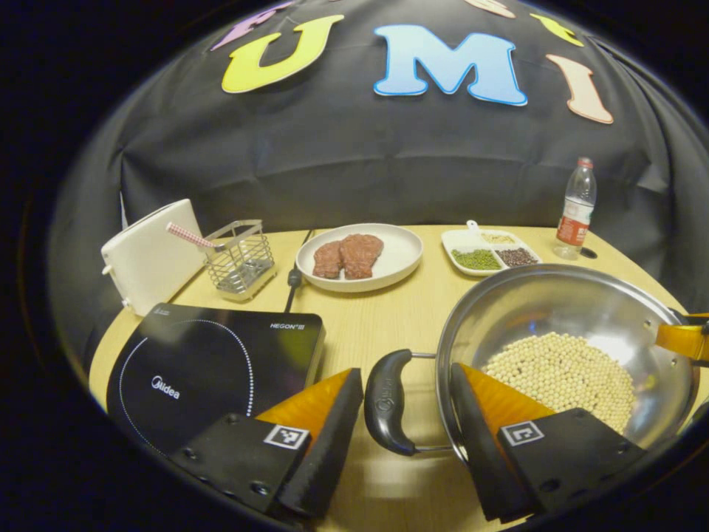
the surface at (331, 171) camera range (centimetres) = 50.4
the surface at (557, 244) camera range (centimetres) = 33.5
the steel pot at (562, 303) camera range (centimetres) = 17.4
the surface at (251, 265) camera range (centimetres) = 35.6
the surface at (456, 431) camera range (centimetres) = 8.4
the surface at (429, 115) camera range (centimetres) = 39.7
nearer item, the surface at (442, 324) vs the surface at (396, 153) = surface at (442, 324)
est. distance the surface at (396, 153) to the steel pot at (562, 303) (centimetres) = 45.5
